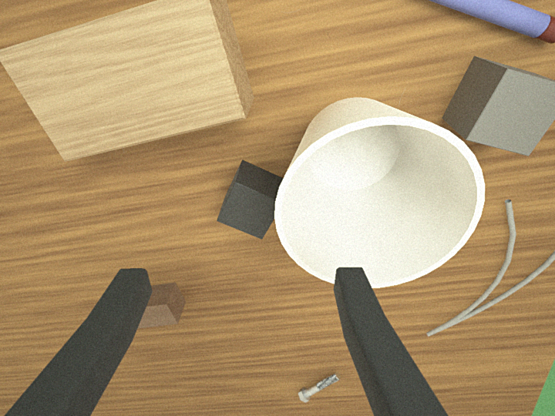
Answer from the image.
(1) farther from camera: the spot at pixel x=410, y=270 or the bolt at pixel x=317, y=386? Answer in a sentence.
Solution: Of the spot at pixel x=410, y=270 and the bolt at pixel x=317, y=386, the one farther from the camera is the bolt at pixel x=317, y=386.
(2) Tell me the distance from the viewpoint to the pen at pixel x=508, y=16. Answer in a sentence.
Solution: Looking through the camera, the pen at pixel x=508, y=16 is about 16.7 cm away.
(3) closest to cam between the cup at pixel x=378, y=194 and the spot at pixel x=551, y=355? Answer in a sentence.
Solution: Comparing how far the cup at pixel x=378, y=194 and the spot at pixel x=551, y=355 are from the camera, the nearer is the cup at pixel x=378, y=194.
